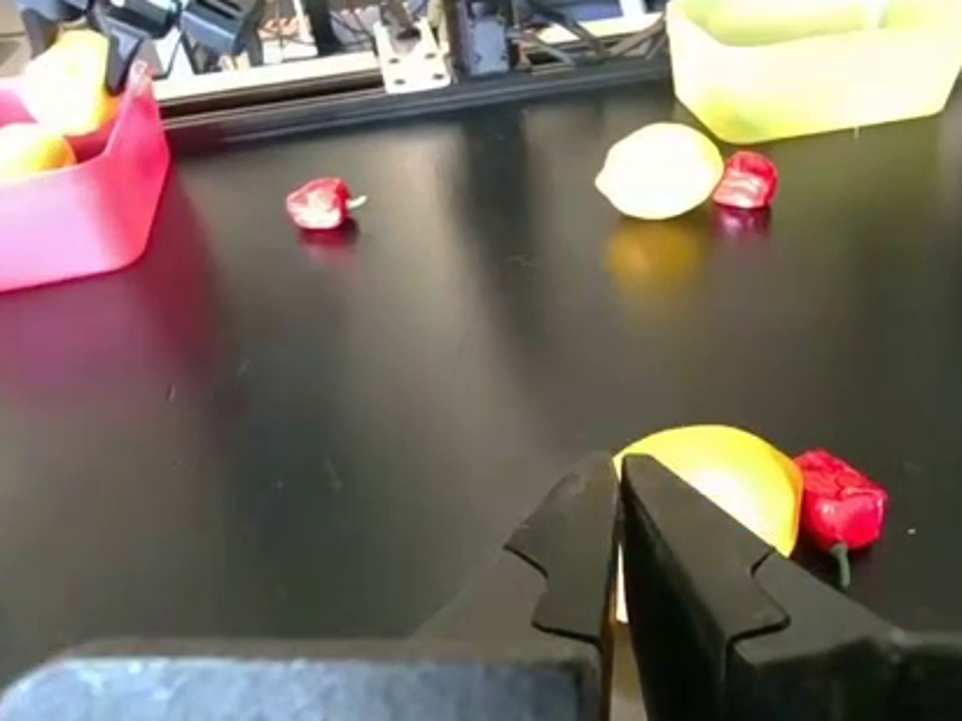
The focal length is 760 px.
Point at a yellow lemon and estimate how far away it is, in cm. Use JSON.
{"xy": [722, 458], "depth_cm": 22.7}
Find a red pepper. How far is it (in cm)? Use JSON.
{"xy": [841, 495], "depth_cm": 25.1}
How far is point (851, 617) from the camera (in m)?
0.06
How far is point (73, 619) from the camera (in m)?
0.26
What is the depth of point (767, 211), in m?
0.44
